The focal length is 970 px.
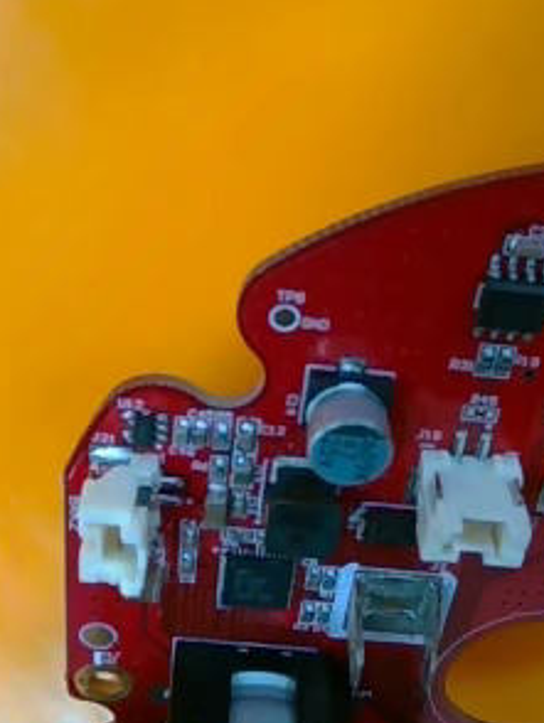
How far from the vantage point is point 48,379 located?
110 millimetres

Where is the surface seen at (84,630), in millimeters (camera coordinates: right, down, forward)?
(-19, 27, 98)

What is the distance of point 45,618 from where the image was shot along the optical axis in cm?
12.0

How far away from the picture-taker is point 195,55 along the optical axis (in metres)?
0.100

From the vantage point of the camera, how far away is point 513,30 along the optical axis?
102 mm

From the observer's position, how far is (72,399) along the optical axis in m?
0.111

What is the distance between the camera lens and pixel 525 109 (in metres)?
0.105

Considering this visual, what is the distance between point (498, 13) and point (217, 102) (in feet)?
0.102

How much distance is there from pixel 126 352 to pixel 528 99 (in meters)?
0.052

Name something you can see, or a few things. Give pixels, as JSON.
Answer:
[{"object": "circuit board", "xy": [510, 544]}]

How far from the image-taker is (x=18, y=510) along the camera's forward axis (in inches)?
4.53

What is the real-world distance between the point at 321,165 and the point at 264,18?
0.017 m

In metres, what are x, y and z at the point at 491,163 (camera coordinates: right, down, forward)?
(0.024, -0.022, 0.106)

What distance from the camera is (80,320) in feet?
0.356
